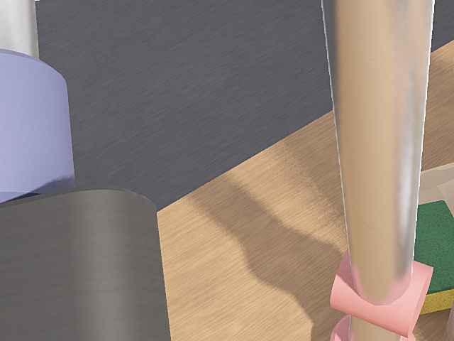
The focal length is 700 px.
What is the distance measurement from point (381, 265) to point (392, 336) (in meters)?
0.133

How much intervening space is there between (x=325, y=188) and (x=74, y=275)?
625 mm

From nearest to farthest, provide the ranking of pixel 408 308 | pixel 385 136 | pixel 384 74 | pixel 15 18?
pixel 15 18 < pixel 384 74 < pixel 385 136 < pixel 408 308

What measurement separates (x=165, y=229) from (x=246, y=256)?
97mm

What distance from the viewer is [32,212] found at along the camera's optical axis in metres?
0.194

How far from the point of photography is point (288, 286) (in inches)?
27.84

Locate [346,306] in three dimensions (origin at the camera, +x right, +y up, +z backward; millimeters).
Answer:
(93, -105, -542)

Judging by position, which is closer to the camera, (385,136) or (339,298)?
(385,136)

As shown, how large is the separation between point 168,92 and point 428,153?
1.483 meters

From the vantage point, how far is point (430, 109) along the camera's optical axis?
0.865 metres

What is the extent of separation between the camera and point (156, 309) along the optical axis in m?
0.201

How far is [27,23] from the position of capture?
0.235m

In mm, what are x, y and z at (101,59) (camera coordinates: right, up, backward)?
(-426, 376, -2367)

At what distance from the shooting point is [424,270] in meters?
0.529

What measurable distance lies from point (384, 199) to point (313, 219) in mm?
383

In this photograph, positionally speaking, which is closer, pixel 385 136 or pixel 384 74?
pixel 384 74

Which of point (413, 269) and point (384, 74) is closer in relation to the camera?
point (384, 74)

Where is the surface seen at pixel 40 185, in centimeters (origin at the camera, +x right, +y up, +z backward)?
(-5.5, -0.5, -20.8)

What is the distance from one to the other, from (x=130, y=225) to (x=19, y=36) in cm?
7.8

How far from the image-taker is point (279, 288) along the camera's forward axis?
0.707 meters

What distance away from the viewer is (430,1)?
26.8 centimetres

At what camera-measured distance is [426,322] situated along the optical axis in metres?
0.667

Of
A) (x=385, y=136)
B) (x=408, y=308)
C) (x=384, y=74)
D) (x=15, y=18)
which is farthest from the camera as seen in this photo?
(x=408, y=308)
